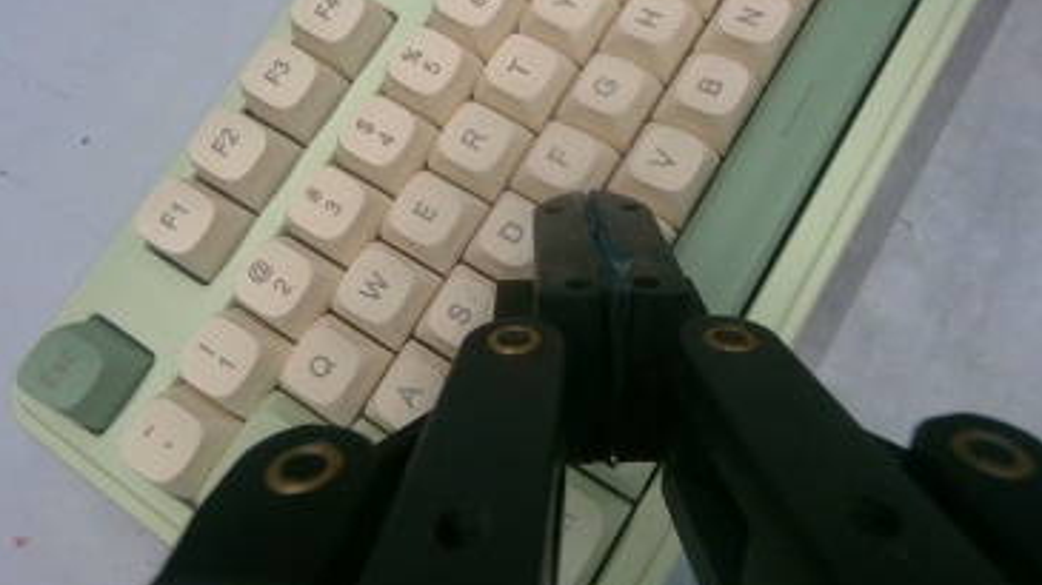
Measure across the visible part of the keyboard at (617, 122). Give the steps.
Physical span ≈ 21.2 cm
Edges: (66, 303), (972, 7)
Span in pixels = √((972 − 66)² + (303 − 7)²) = 953 px
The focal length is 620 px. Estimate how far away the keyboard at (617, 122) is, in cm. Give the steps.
Depth = focal length × physical span ÷ span in pixels = 620 × 21.2 ÷ 953 = 13.8 cm
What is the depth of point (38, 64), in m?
0.203
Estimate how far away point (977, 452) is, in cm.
6.2
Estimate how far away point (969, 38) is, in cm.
15.2
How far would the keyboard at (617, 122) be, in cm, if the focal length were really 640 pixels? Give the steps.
Depth = focal length × physical span ÷ span in pixels = 640 × 21.2 ÷ 953 = 14.2 cm
